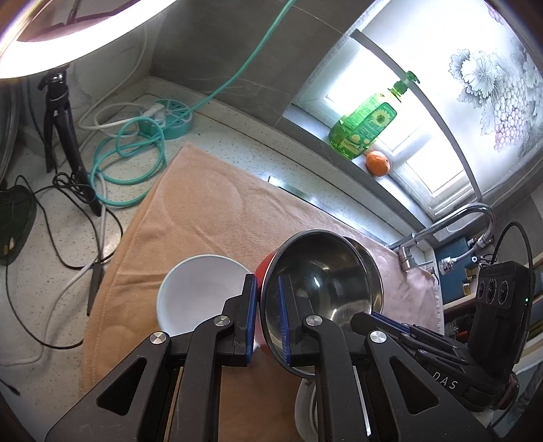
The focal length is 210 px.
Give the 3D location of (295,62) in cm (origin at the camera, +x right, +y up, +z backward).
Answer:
(5.5, 32.4, -32.0)

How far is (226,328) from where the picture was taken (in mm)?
75

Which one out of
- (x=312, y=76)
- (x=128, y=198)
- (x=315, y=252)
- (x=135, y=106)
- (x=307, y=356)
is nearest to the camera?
(x=307, y=356)

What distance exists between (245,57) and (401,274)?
635mm

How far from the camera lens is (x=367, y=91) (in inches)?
17.39

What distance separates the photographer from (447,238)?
632 mm

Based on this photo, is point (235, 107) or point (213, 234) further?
point (235, 107)

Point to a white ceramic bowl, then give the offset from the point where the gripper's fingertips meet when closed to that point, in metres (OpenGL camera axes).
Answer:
[200,292], offset (-0.071, -0.036, -0.076)

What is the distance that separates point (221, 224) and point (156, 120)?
23.7cm

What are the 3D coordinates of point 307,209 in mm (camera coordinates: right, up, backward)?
(75, 31, -391)

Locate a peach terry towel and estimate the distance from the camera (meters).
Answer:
[204, 211], 0.283 meters

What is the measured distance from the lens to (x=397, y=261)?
1.571ft

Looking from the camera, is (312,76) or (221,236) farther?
(312,76)

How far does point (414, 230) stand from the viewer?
0.630 meters

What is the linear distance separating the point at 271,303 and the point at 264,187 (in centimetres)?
24.8

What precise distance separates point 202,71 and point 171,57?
3.58 inches

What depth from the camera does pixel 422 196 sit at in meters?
0.663

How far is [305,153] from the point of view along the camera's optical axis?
48.6cm

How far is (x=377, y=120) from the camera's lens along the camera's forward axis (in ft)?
1.235
